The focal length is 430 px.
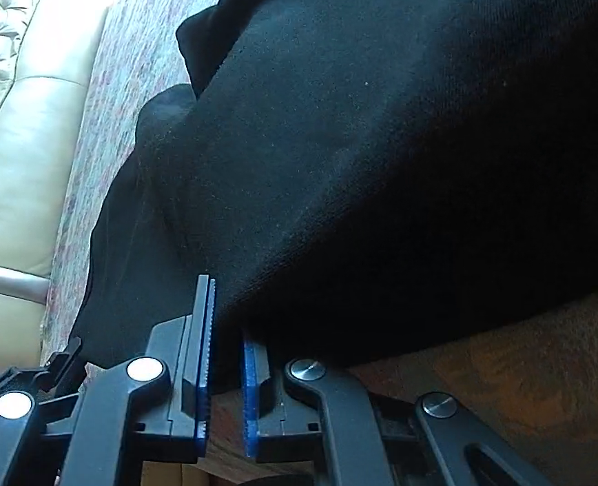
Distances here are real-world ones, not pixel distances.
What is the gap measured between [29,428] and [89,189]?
0.760 metres

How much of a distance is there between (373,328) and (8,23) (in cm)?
159.3

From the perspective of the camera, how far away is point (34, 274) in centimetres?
89.9

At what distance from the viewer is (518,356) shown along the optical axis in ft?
0.315

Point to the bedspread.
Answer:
(592,369)

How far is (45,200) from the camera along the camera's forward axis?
3.152ft

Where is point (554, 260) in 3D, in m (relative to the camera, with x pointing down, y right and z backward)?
(0.006, 0.059, -0.085)

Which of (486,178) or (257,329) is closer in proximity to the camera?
(486,178)

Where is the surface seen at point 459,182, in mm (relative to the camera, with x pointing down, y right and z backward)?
(-12, 34, -84)

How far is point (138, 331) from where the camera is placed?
0.204m

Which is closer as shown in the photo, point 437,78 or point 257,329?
point 437,78

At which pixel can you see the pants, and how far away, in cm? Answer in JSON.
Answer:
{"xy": [468, 66], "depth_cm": 7.5}

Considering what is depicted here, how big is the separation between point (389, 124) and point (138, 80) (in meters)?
0.557

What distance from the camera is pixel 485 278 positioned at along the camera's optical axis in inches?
3.78

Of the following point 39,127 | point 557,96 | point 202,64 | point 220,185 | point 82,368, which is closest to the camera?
point 557,96

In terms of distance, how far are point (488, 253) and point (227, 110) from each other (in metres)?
0.113

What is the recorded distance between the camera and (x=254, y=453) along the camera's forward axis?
0.079 meters

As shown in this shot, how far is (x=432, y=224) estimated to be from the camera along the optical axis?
9.2cm

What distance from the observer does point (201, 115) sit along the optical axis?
171mm
